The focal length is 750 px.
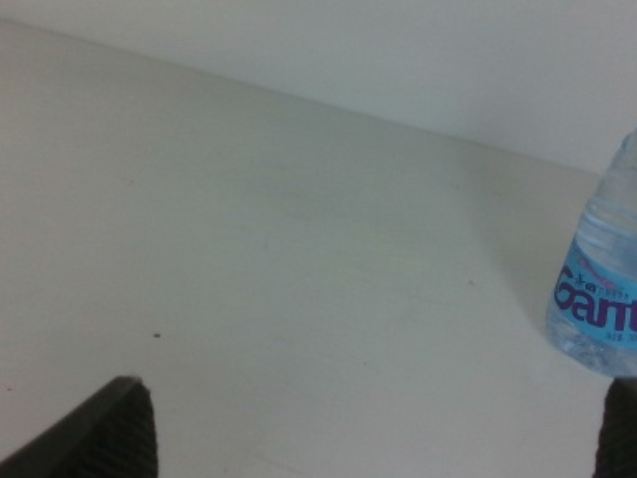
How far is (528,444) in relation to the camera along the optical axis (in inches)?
13.60

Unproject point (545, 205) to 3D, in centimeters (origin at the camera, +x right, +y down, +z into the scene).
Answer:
(16.9, -2.5, 55.2)

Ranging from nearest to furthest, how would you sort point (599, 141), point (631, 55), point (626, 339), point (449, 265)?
1. point (626, 339)
2. point (449, 265)
3. point (631, 55)
4. point (599, 141)

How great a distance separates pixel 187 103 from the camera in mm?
617

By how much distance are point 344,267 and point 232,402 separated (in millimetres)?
131

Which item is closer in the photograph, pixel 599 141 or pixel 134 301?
pixel 134 301

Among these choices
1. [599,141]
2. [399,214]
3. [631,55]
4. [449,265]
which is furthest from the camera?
[599,141]

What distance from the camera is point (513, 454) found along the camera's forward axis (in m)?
0.339

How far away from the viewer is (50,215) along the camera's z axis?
0.448m

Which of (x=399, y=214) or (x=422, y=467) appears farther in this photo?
(x=399, y=214)

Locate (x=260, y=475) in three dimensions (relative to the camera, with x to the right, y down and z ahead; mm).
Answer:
(-24, 97, 310)

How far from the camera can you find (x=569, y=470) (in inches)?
13.19

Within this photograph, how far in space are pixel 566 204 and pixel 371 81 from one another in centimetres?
19.5

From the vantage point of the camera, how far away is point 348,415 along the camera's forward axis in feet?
1.132

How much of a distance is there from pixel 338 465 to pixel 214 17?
454mm

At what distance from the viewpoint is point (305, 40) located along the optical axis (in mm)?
639

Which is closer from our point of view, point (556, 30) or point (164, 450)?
point (164, 450)

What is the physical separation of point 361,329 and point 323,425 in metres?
0.073

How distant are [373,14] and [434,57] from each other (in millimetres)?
61

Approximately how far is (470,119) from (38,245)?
0.365m

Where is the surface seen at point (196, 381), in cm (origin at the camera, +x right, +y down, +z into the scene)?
(-5.7, 6.6, 35.0)

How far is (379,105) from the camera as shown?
0.647 m

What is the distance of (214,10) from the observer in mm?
653
